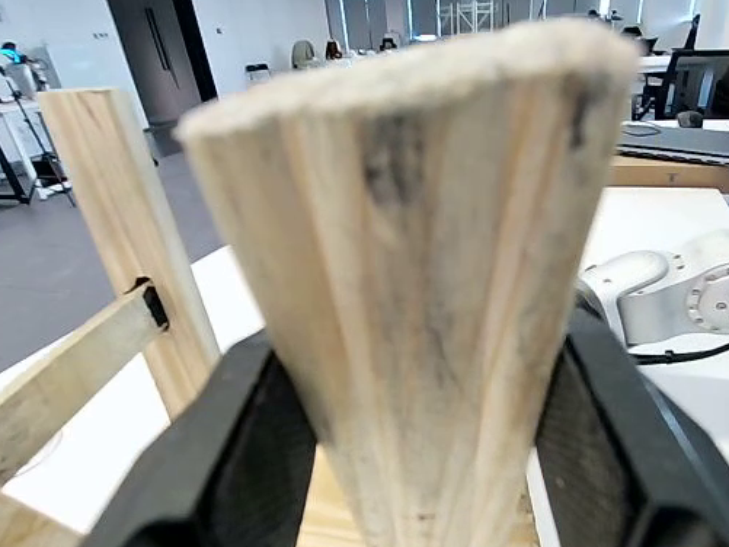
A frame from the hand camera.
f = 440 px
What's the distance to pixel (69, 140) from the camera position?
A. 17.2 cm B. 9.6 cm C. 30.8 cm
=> A
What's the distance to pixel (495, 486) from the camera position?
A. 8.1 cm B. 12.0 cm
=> A
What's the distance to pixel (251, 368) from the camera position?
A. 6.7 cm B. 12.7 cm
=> A
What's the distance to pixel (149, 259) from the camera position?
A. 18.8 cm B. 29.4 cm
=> A
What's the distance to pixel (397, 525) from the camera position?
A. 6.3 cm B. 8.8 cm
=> B
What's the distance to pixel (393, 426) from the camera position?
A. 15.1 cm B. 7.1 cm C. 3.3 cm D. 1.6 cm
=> B
